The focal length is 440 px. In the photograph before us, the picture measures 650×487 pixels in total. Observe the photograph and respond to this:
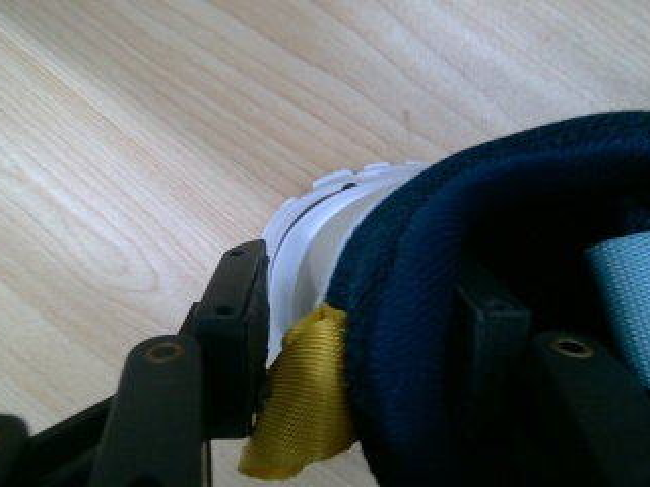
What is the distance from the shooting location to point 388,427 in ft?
0.218

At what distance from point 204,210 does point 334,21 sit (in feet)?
0.264

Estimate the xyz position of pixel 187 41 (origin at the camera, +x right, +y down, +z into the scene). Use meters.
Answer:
(-0.049, -0.073, 0.156)

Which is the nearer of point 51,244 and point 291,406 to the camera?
point 291,406

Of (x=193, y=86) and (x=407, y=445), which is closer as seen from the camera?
(x=407, y=445)

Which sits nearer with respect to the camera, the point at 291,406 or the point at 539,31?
the point at 291,406

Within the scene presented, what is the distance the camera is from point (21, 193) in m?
0.161

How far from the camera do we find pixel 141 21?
15.7 cm

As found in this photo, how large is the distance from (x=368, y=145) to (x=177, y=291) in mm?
86

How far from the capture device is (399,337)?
68 mm

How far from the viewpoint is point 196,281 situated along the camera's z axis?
15.9cm

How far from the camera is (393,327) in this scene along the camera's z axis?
0.222 ft

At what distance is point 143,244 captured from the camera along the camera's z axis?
0.159m

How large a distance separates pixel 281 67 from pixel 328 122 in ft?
0.084

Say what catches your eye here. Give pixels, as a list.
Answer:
- navy collar (508, 203)

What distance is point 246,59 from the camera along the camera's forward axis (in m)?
0.155

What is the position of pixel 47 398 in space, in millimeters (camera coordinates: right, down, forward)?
(-106, 60, 164)
